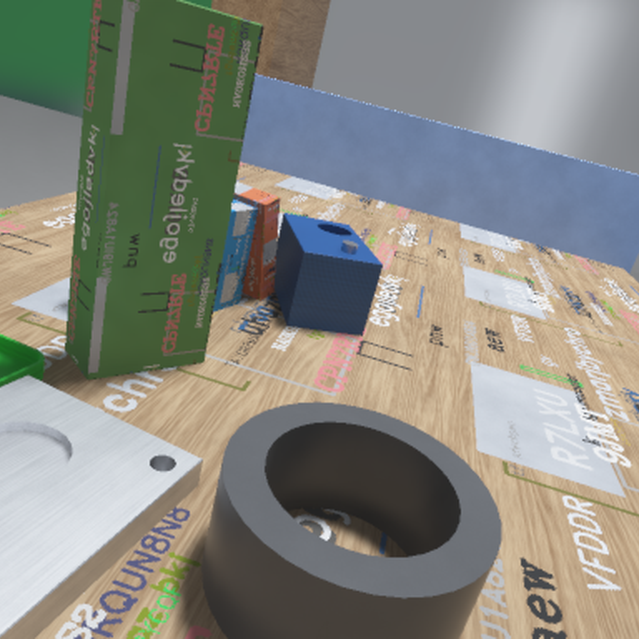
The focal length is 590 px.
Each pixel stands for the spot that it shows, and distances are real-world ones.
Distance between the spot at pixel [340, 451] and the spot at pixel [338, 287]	20.7 cm
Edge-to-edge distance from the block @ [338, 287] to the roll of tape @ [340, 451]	18.7 cm
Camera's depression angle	22 deg
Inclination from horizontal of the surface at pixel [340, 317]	90 deg
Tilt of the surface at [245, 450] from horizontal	0 deg
